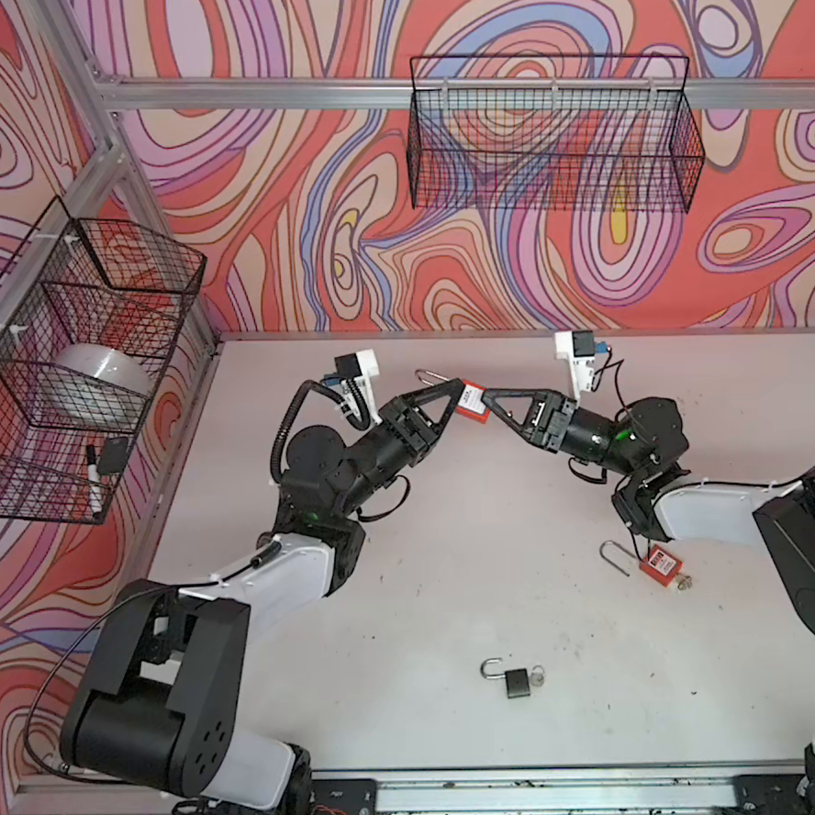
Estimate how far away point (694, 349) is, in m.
1.267
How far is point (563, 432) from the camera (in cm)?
74.8
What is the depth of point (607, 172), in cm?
105.1
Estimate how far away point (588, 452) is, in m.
0.776
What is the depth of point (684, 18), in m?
0.891
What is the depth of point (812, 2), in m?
0.860
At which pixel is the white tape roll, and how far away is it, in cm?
(86, 379), 70.3 cm
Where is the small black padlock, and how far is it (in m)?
(519, 683), 0.831 m
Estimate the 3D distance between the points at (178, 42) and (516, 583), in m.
0.853
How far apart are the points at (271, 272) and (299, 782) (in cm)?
81.4
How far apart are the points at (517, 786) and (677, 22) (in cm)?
97.9
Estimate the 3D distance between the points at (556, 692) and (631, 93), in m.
0.793
